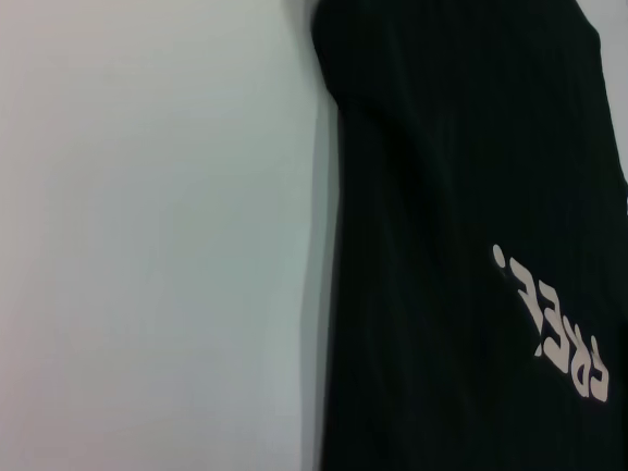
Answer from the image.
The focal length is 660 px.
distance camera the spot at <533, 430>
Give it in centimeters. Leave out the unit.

34.6

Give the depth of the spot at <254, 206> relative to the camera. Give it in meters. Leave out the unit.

0.212

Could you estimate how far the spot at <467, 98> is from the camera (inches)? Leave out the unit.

15.7

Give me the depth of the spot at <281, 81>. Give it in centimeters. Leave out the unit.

24.5

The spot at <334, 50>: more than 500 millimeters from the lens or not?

no

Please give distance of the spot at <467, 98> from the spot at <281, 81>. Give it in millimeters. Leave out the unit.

188

